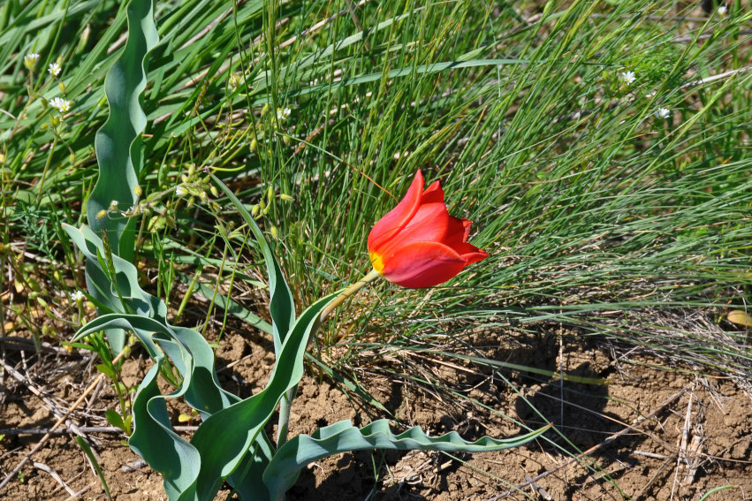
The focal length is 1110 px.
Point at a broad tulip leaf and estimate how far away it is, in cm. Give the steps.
Pixel: (368, 442)
Edges: (272, 458), (548, 427)
Size in pixels = sqrt((548 - 272)**2 + (458 - 427)**2) = 278 px
Actual size ~ 12.1 cm
Depth = focal length * actual size / size in pixels = 1110 * 12.1 / 278 = 48.3 cm
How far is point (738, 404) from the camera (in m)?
0.640
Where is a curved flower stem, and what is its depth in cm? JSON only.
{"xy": [289, 399], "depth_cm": 49.5}
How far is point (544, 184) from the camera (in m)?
0.590
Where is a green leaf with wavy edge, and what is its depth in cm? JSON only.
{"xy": [204, 449], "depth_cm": 48.2}
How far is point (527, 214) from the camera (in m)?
0.604
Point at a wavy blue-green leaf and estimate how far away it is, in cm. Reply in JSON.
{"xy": [232, 444], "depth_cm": 48.3}
